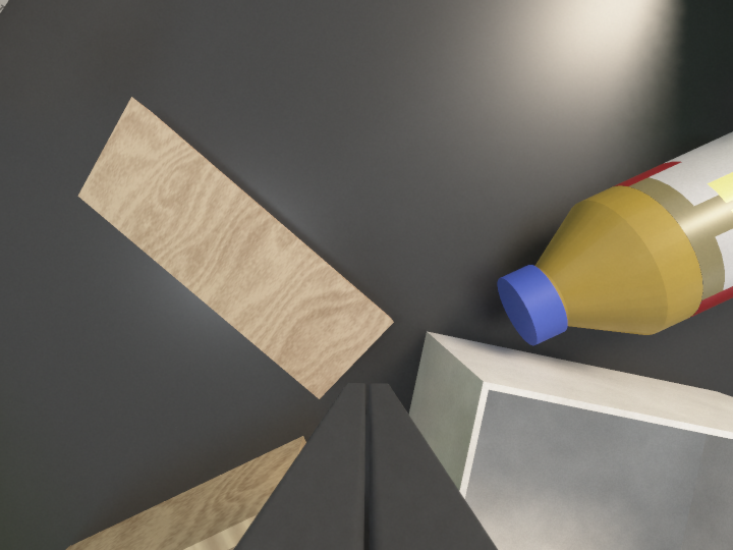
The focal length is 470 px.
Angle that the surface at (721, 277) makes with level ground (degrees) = 26
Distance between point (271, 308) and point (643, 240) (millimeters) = 149
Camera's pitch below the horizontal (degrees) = 88
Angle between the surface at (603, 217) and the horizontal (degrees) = 60
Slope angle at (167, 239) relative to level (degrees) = 21
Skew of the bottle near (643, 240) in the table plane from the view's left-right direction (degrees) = 24
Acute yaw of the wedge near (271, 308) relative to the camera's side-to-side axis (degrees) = 41
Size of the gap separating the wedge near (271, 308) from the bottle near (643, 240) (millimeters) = 47
